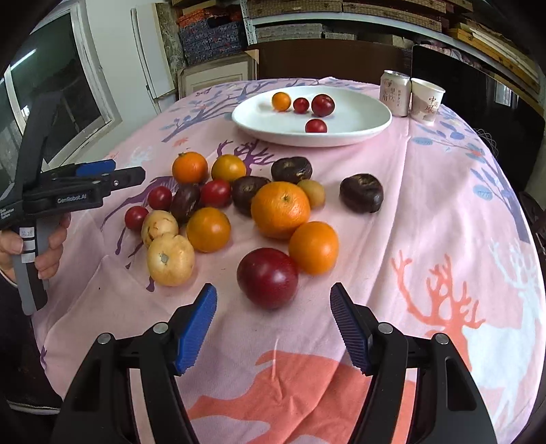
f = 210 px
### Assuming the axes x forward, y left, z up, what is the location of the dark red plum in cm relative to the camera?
[12.4, 0.4, -2.7]

